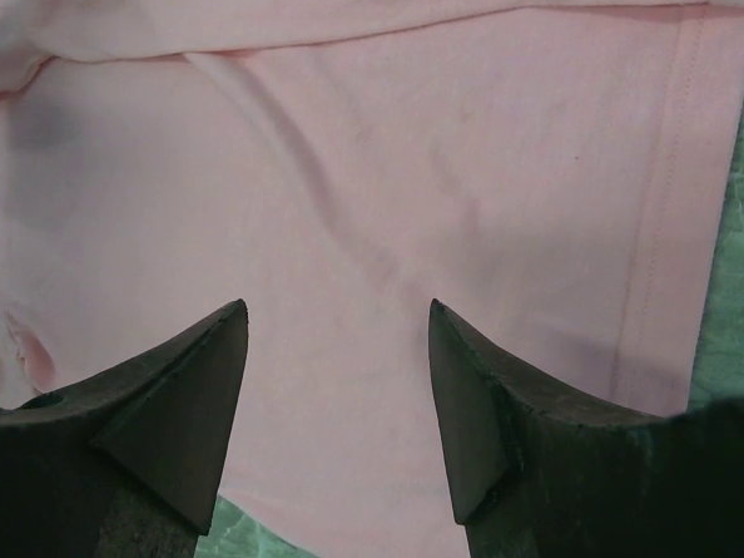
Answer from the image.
<question>Operator question: is the stitched hem at (669,207) to the gripper's left in this view?
1) No 2) Yes</question>
<answer>1</answer>
<question>What forward advance puts the fingertips level with the stitched hem at (669,207)?
1) 4.3 cm 2) 2.3 cm 3) 1.2 cm 4) 7.9 cm</question>
<answer>1</answer>
